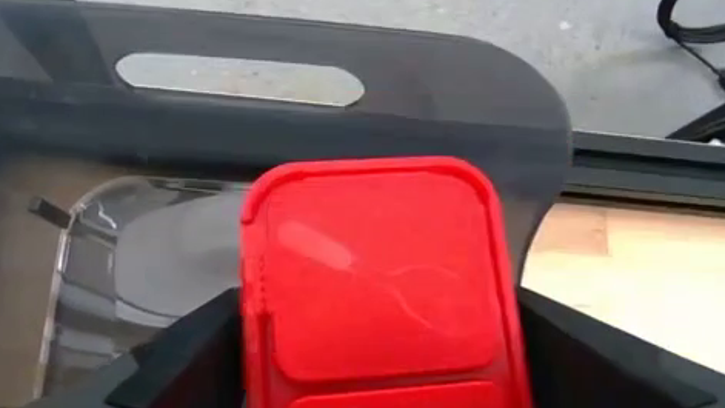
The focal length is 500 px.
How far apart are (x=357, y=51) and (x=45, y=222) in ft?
0.39

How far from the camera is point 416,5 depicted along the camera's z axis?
121.2 cm

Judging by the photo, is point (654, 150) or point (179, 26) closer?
point (179, 26)

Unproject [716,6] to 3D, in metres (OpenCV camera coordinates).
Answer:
(0.868, -0.483, 1.314)

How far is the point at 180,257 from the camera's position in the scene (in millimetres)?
150

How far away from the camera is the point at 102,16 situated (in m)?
0.10

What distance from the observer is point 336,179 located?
0.09 meters

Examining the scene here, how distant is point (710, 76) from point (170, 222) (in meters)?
1.47

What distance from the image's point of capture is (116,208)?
15.6cm

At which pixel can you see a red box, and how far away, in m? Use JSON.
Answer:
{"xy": [377, 316], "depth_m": 0.081}

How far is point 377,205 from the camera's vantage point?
0.290ft

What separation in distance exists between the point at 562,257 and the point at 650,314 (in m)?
0.04

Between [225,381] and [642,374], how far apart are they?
2.53 inches

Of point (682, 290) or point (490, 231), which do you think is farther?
point (682, 290)

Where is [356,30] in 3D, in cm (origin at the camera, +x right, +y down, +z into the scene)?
(-0.1, -3.5, 10.2)

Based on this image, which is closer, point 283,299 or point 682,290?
point 283,299

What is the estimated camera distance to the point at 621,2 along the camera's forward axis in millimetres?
1305

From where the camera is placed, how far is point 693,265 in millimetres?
188
